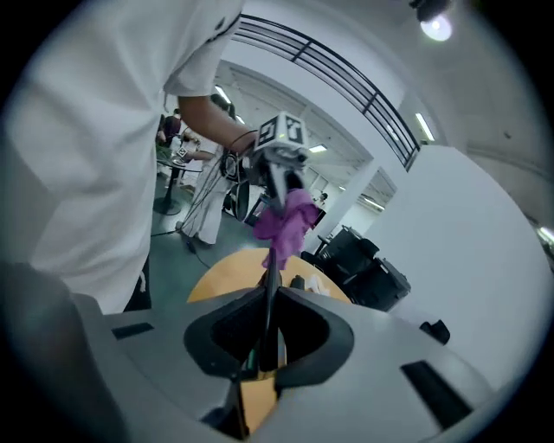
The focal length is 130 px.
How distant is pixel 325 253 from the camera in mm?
2164

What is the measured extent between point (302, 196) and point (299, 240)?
69 millimetres

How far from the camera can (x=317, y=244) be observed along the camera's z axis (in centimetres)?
256.3

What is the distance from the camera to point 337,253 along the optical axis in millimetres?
1910

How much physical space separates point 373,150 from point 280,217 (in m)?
2.724

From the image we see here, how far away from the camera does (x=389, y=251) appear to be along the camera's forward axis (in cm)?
182.5

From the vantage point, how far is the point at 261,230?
0.242 metres

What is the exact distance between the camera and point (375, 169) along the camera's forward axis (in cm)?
199.3

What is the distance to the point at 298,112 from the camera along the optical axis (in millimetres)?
2381

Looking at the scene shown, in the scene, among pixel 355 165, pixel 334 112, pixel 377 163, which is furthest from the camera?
pixel 355 165

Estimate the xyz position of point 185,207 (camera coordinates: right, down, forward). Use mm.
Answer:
(-1342, -223, 1736)

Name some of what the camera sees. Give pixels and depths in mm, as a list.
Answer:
- cloth (291, 221): 188 mm

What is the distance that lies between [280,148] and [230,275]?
18.13 inches

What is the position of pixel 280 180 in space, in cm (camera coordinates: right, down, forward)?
(1.1, -7.4, 22.5)

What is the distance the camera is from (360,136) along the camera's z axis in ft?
5.762

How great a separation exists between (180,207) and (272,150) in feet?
6.535

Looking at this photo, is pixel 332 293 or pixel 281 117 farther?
pixel 332 293

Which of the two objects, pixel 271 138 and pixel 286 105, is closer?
pixel 271 138
